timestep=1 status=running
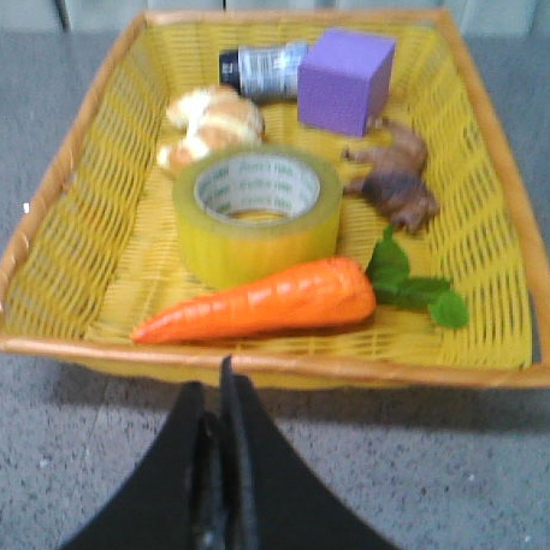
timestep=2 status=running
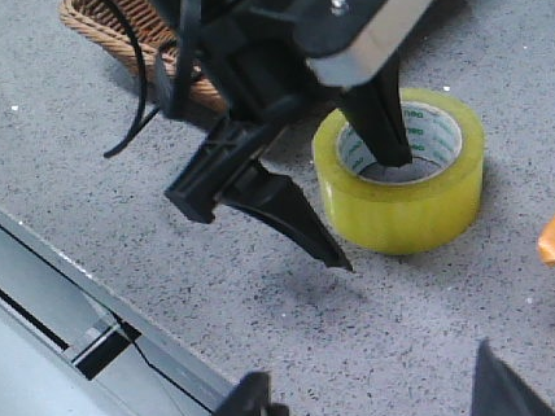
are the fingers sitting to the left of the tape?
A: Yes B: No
A
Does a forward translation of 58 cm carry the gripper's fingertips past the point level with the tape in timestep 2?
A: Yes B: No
A
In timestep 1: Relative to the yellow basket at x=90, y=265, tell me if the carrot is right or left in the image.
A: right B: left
A
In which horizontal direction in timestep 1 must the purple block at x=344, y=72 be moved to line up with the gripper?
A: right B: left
B
